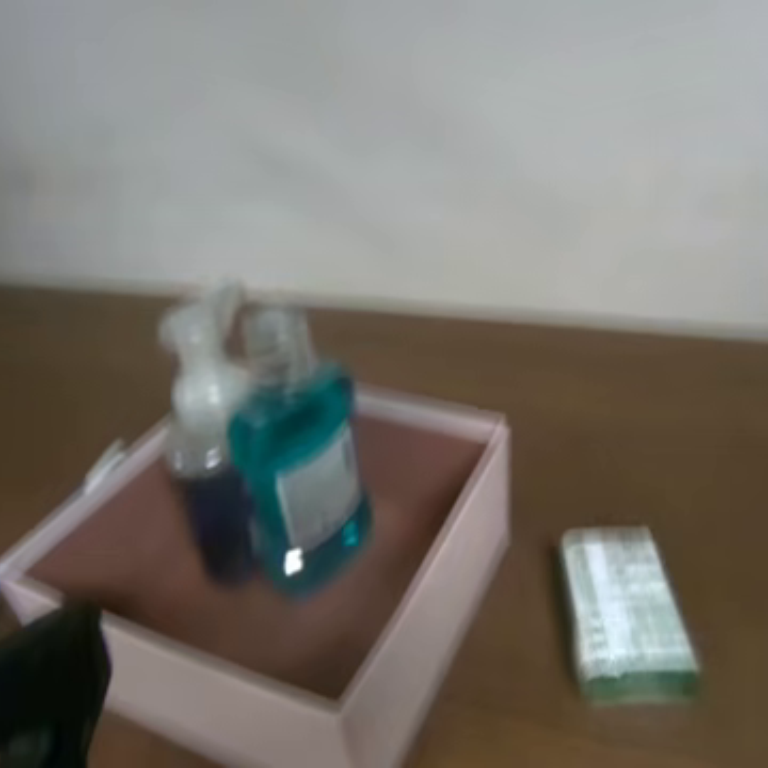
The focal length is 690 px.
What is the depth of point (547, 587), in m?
0.412
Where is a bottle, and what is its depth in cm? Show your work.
Pixel: (295, 455)
Endpoints: (231, 458), (354, 440)
Apparent size = √((354 − 231)² + (458 − 440)²) = 124 px
Actual size ≈ 6.9 cm
Distance from the camera = focal length × actual size ÷ apparent size = 690 × 6.9 ÷ 124 = 38.4 cm
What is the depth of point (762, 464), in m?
0.490
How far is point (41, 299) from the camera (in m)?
0.791
